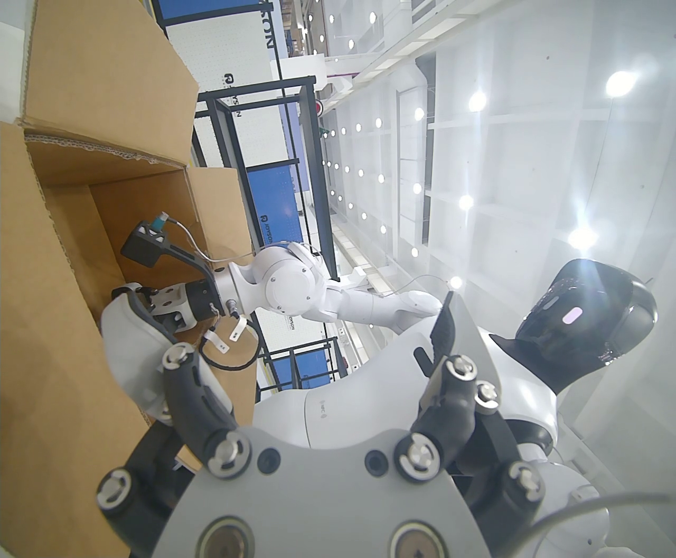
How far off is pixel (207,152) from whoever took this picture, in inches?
approx. 108.2 in
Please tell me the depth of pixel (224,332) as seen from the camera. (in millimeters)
approx. 375 mm
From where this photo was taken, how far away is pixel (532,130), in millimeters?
approx. 3792 mm
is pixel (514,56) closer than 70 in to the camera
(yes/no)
no
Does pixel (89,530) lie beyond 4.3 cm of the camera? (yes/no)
yes
